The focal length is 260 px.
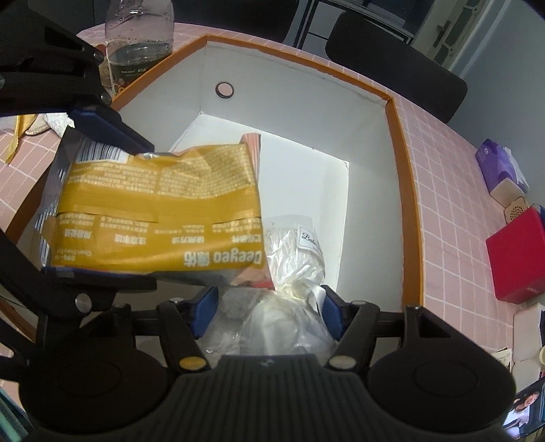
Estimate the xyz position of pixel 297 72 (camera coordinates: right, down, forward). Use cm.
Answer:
(2.8, -16.0, 22.4)

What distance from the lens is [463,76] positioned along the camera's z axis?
0.661 m

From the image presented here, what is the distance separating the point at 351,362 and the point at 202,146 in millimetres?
119

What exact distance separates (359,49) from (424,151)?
34.5cm

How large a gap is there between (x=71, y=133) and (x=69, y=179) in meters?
0.027

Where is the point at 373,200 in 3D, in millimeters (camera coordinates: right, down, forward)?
(87, -25, 203)

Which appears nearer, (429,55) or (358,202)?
(358,202)

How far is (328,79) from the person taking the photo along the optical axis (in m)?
0.222

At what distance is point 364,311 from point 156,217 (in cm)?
9.6

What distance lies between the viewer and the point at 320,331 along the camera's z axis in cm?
11.1

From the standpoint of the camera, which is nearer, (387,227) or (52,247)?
(52,247)

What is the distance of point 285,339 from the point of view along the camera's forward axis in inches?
4.15

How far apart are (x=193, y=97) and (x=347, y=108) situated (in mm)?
171

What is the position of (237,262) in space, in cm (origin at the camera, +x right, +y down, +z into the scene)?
(-1.4, 1.4, 10.9)

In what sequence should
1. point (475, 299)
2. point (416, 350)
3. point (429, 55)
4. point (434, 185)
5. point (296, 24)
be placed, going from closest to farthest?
1. point (416, 350)
2. point (475, 299)
3. point (434, 185)
4. point (429, 55)
5. point (296, 24)

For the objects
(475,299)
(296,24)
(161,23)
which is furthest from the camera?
(296,24)

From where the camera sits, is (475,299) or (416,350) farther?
(475,299)

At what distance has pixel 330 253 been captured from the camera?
238 millimetres

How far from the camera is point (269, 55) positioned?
213mm

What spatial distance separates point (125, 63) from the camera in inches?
5.84

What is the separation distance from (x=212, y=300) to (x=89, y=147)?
100 mm

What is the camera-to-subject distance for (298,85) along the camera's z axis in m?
0.238

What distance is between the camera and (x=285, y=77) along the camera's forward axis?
23.2 cm
